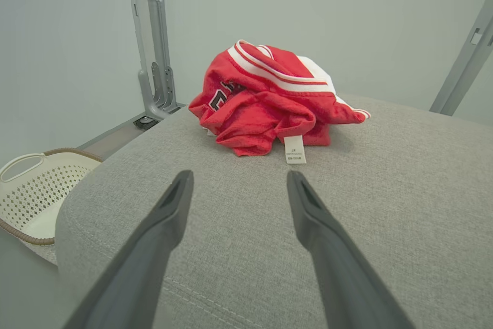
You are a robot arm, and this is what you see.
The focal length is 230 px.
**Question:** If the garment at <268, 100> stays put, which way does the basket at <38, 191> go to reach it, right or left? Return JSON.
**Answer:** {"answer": "right"}

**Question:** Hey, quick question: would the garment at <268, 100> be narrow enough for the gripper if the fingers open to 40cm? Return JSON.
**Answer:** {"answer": true}

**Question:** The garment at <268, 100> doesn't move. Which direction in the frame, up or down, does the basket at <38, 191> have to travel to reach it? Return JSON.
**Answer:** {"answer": "up"}

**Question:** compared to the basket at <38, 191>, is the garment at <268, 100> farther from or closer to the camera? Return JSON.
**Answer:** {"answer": "closer"}

